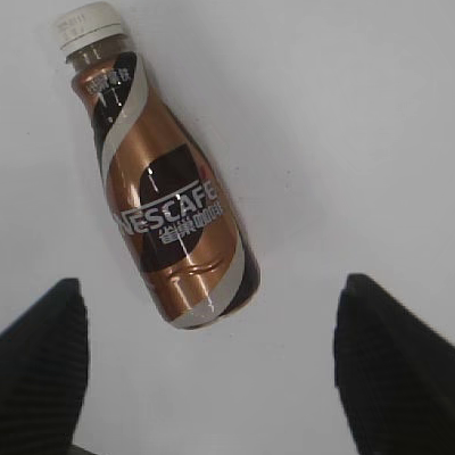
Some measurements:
The coffee bottle has a width of 1.9 in.
The actual length of the coffee bottle is close to 6.4 in.
